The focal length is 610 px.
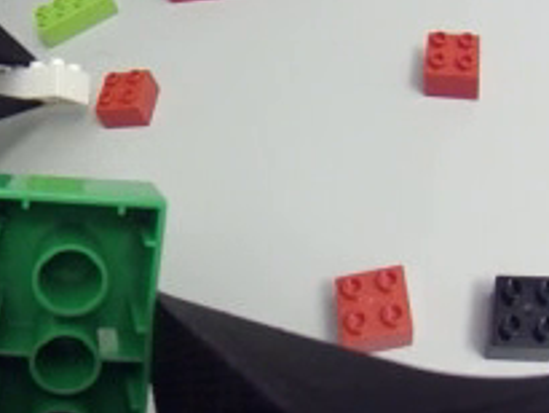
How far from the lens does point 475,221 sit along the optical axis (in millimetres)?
290

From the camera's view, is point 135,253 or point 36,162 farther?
point 36,162

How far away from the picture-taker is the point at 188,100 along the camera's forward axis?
14.88 inches

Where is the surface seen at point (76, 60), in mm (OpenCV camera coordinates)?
(-145, -109, 428)

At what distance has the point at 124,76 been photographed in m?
0.374

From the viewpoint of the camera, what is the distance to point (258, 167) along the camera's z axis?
1.104 feet

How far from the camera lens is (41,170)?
376 millimetres

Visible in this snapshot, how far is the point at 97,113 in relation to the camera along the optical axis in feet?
1.208

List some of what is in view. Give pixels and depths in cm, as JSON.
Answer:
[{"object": "green brick", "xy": [70, 274], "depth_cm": 10.2}]

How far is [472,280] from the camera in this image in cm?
27.5

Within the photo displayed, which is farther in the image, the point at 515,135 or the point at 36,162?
the point at 36,162

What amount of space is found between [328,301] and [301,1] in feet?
0.703

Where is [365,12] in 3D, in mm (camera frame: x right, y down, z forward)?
(64, -122, 381)

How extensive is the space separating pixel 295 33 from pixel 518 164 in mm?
169

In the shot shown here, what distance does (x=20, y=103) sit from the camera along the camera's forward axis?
329 mm

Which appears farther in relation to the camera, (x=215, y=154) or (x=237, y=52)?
(x=237, y=52)

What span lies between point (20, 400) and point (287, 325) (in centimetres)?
18.5

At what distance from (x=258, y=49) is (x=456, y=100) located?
13.4 cm
